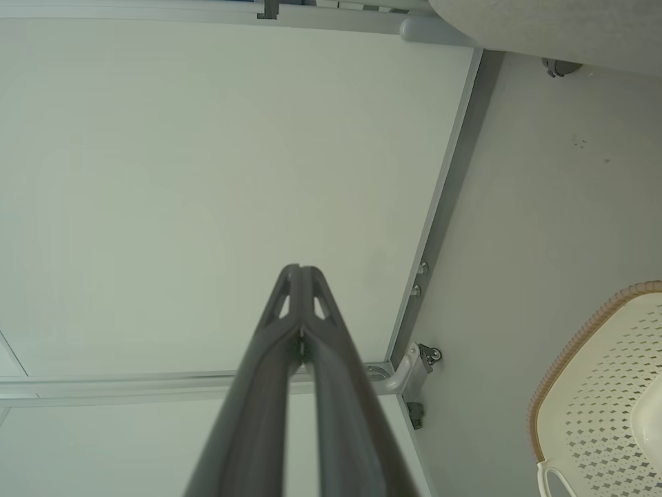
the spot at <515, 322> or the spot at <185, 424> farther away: the spot at <185, 424>
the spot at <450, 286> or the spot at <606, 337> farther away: the spot at <450, 286>
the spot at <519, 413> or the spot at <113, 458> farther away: the spot at <113, 458>
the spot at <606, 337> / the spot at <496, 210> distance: 403 mm
